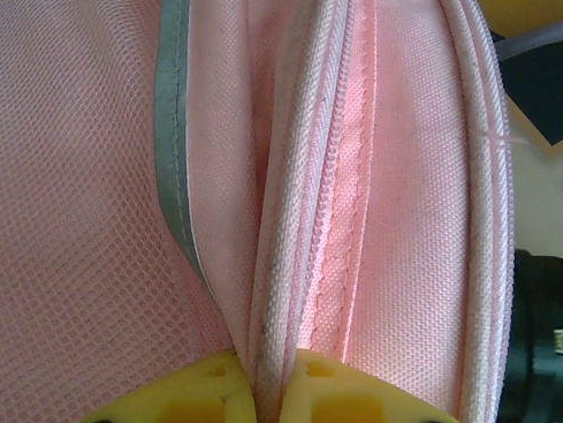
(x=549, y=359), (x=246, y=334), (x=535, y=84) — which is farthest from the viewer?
(x=535, y=84)

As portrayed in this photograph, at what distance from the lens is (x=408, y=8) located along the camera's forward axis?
0.405 feet

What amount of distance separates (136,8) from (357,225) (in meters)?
0.114

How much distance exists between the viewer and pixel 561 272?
0.162 meters

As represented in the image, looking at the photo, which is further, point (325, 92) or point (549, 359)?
point (549, 359)

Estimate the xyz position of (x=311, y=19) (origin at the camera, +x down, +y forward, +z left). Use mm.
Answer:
(-40, 95, -6)

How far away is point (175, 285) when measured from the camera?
0.119m

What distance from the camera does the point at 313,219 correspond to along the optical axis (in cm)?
8.7

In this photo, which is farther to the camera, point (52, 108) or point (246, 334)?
point (52, 108)

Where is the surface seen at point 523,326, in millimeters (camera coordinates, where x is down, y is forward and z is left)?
(37, 151, -78)

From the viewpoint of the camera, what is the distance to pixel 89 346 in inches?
4.61

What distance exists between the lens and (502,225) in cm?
10.1

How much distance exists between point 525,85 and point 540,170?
0.299 feet

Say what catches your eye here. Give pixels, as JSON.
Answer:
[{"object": "pale pink zipper", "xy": [329, 227]}]

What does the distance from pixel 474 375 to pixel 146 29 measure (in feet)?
0.457

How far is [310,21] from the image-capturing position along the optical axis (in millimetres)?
95

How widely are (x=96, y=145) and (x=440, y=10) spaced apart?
10.7 cm

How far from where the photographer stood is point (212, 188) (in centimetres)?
10.1
